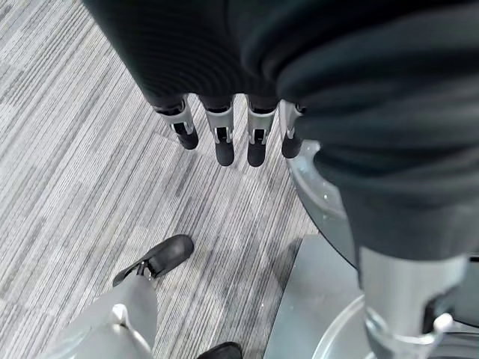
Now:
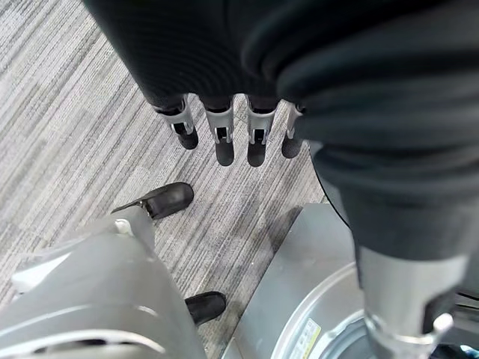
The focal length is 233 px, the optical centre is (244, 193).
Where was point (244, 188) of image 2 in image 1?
[241, 230]
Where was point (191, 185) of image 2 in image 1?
[189, 235]
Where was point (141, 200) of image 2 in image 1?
[142, 260]
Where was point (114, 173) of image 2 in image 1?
[113, 237]
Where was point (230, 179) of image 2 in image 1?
[226, 223]
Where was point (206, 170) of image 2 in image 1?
[202, 218]
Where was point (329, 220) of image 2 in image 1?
[329, 250]
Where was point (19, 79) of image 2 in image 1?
[16, 163]
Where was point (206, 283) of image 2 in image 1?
[219, 335]
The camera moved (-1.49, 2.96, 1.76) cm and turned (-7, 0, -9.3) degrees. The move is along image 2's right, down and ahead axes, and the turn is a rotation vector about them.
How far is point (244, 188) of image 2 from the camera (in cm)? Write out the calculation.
Same point in image 1: (241, 230)
Lens distortion: small
Without the rotation = (241, 230) rotated by (7, 0, 9.3) degrees = (237, 200)
Disparity in y = 200 - 188 = 12 px
Pixels from centre = 200 - 193 = 7 px
Depth = (focal length * move down - pixels from centre * move ahead) / disparity = (233 * 2.96 - 7 * 1.76) / 12 = (689.68 - 12.32) / 12 = 677.36 / 12 = 56.4 cm
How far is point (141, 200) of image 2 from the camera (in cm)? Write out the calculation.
Same point in image 1: (142, 260)
Lens distortion: small
Without the rotation = (142, 260) rotated by (7, 0, 9.3) degrees = (137, 213)
Disparity in y = 213 - 200 = 13 px
Pixels from centre = 213 - 193 = 20 px
Depth = (focal length * move down - pixels from centre * move ahead) / disparity = (233 * 2.96 - 20 * 1.76) / 13 = (689.68 - 35.2) / 13 = 654.48 / 13 = 50.3 cm
